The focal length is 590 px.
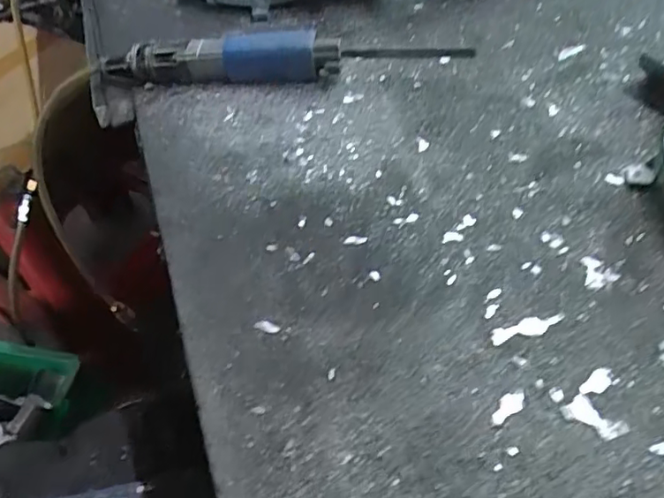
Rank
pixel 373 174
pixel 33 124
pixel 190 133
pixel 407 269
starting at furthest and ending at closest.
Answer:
pixel 33 124 > pixel 190 133 > pixel 373 174 > pixel 407 269

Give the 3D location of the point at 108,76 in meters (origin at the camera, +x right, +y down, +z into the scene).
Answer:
(-0.188, -0.145, 0.498)

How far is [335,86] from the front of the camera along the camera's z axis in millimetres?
455

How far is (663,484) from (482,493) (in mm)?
79

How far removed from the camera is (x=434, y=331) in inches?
12.49

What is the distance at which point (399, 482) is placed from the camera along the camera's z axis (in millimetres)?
273

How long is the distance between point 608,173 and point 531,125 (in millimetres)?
63

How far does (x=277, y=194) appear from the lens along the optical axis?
39.3 centimetres

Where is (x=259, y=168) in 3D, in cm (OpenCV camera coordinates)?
(-5.0, -5.5, 40.7)

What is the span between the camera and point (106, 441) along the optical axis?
16.19 inches

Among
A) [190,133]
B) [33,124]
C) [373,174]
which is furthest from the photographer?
[33,124]

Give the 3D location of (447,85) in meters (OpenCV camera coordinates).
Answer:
(0.086, -0.122, 0.442)

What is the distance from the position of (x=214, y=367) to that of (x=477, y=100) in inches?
10.59

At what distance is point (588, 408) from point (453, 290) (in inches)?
3.57

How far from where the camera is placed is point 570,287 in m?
0.33

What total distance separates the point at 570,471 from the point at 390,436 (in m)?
0.08

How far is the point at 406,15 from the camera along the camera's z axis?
0.53 meters

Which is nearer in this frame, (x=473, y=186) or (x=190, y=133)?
(x=473, y=186)

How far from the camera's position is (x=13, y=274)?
1.00 m

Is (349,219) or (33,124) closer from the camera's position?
(349,219)

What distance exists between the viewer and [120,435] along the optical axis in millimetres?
413

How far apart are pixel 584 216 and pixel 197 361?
0.24 metres
